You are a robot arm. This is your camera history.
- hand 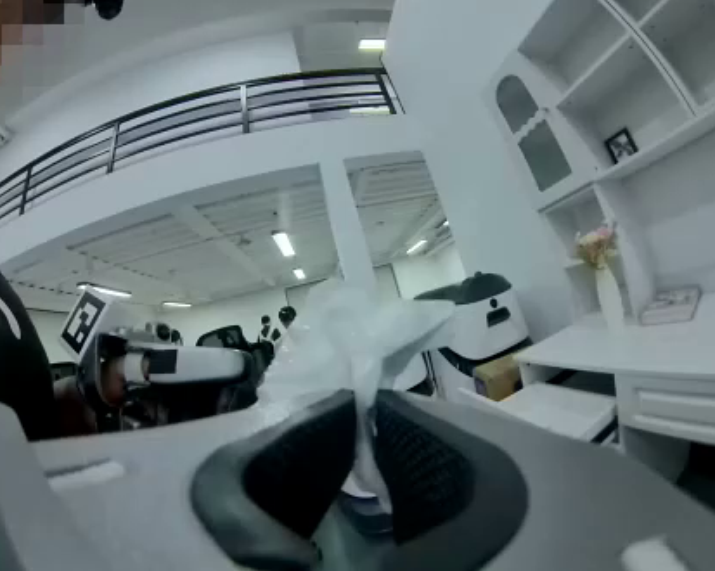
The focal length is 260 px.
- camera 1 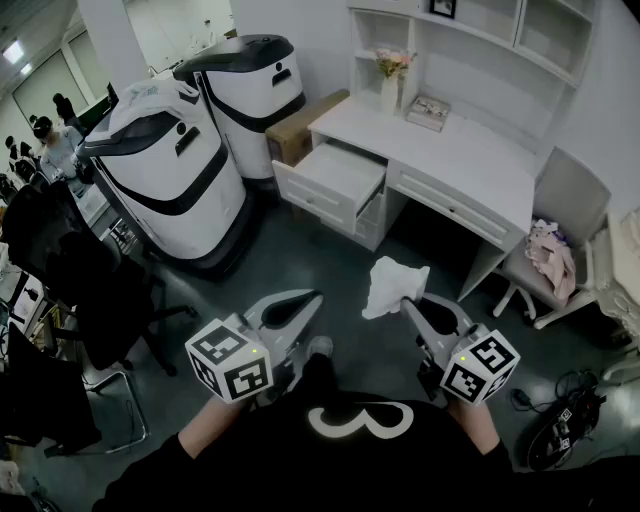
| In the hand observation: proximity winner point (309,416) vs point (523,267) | Point (309,416). |
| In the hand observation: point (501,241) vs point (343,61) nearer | Point (501,241). |
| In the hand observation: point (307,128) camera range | 2.14 metres. |
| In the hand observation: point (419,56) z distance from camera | 1.82 metres. |
